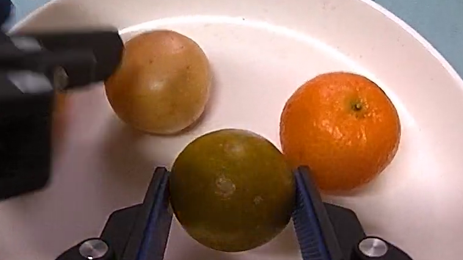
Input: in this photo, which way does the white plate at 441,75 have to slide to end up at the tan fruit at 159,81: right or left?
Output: Left.
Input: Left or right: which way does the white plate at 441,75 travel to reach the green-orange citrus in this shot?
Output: Left.
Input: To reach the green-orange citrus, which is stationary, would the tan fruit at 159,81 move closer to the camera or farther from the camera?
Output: Closer.
